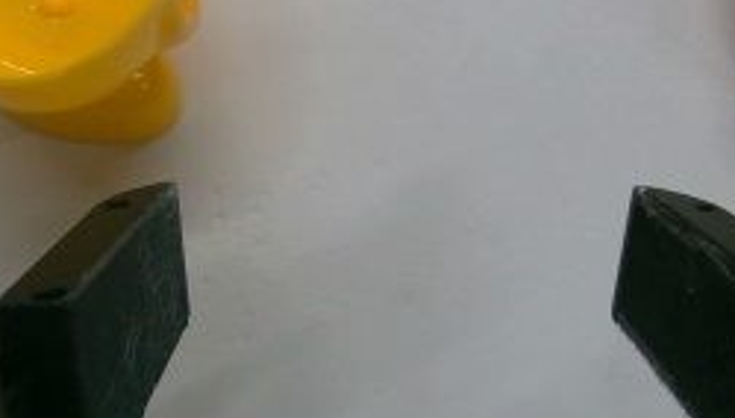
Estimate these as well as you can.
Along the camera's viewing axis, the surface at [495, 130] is 19.2cm out.
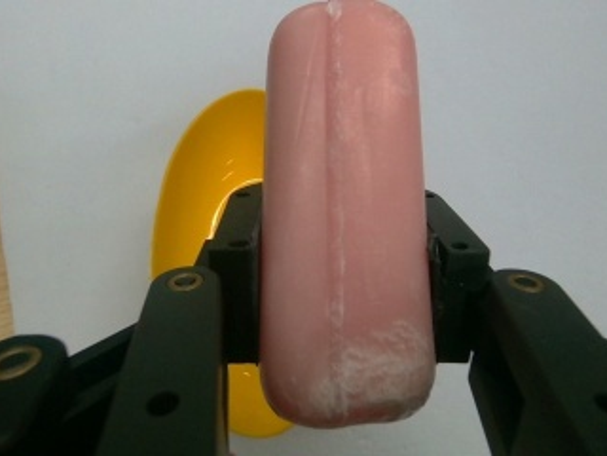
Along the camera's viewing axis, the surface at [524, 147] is 23.3cm out.
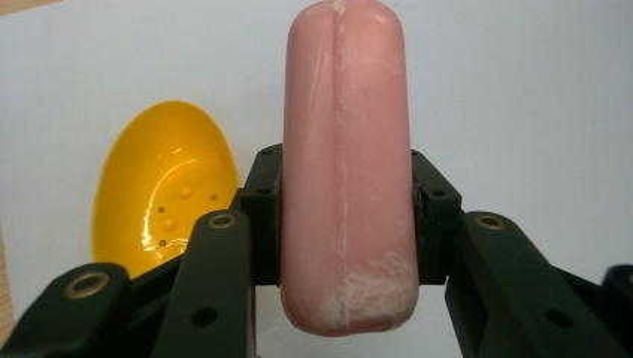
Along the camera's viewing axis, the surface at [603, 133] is 26.9cm out.
